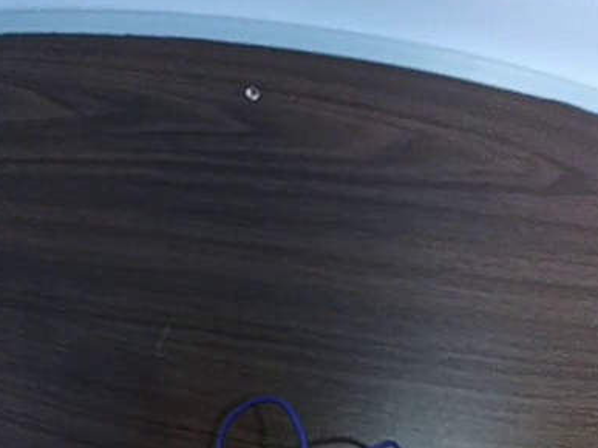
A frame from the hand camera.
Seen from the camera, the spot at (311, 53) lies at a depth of 244 mm.
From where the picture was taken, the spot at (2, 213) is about 198 mm away.
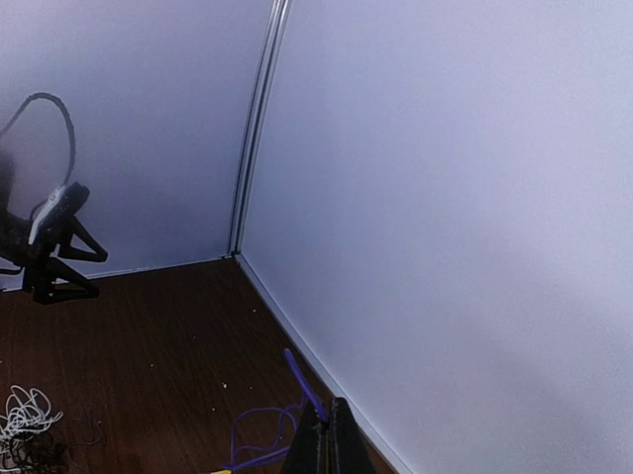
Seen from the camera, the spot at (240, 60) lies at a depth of 659 mm.
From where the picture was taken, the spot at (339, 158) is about 562 mm away.
